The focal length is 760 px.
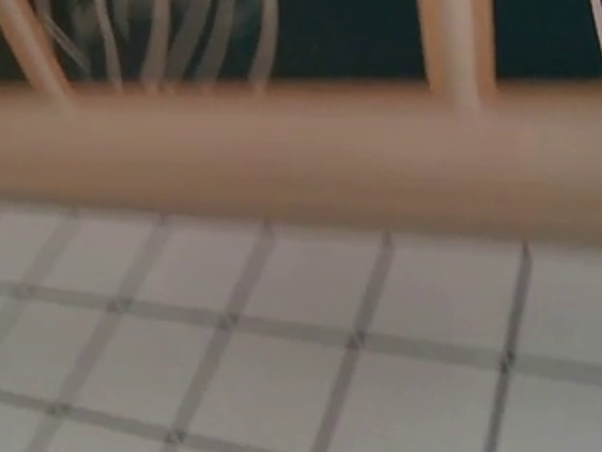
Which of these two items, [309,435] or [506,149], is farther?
[506,149]

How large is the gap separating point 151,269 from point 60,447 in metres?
0.168

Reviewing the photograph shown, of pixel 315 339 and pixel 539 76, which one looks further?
pixel 315 339

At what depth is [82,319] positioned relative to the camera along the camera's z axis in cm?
60.1

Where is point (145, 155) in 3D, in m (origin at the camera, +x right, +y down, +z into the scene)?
(-0.140, -0.063, 0.677)

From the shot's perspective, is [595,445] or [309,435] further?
[309,435]

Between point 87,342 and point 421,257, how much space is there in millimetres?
264

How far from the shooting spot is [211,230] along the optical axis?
25.36 inches

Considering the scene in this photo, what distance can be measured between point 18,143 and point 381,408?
44.9cm

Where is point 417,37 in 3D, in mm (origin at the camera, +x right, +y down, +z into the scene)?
(75, -121, 508)

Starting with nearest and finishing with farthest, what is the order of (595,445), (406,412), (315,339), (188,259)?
(595,445) < (406,412) < (315,339) < (188,259)

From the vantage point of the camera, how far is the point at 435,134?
0.558 meters

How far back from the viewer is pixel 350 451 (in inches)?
18.57

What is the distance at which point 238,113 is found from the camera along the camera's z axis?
1.983 feet

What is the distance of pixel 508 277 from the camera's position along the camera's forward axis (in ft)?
1.785

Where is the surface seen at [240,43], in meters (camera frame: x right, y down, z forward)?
(-0.045, -0.131, 0.556)

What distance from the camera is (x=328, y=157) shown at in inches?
23.95

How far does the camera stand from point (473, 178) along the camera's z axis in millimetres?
576

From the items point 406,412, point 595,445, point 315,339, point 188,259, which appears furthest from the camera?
point 188,259

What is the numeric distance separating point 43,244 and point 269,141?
0.235m

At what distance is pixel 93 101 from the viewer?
64.9 centimetres

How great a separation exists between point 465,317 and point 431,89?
15.6 centimetres

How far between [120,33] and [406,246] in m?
0.272
